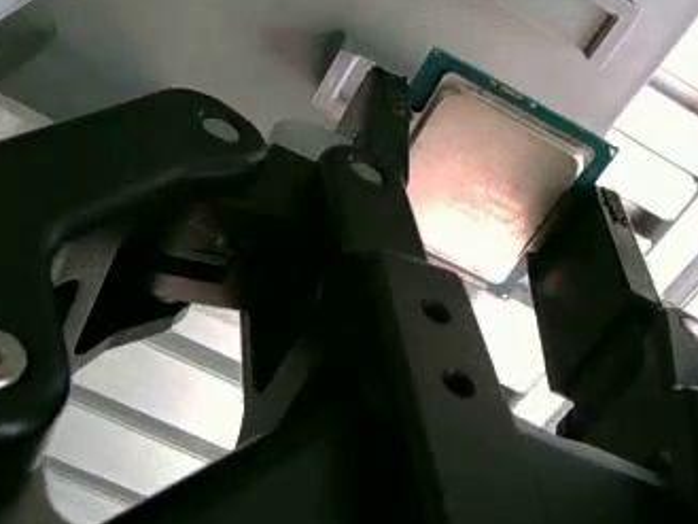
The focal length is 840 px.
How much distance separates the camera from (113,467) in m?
0.33

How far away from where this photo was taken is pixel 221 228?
4.18 inches

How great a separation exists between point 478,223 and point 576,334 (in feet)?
0.10

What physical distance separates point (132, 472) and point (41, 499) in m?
0.27

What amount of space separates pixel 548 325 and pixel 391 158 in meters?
0.04

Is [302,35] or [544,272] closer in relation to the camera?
[544,272]

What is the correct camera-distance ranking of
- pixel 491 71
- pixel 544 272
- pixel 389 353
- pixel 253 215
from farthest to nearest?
1. pixel 491 71
2. pixel 544 272
3. pixel 253 215
4. pixel 389 353

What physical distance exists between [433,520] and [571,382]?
7.0 cm

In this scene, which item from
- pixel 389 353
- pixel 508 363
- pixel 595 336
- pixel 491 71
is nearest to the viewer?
pixel 389 353

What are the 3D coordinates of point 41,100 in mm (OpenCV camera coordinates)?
(-72, -38, 203)

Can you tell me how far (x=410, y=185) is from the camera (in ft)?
0.49

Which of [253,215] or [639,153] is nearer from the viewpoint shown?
[253,215]

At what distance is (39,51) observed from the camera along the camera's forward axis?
0.22 meters

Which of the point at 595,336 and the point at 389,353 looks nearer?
the point at 389,353

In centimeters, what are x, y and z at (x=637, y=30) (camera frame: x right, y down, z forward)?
(7.5, -6.0, 20.9)

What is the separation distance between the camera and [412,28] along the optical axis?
21.7 centimetres

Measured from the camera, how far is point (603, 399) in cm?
12.1

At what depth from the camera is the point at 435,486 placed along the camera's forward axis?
0.07 metres

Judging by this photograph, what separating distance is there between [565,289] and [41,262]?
90 millimetres

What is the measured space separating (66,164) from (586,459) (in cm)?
6.3

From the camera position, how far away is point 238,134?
0.11m

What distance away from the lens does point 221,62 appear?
0.23 metres

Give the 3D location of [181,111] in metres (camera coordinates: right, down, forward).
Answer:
(-0.021, -0.019, 0.108)
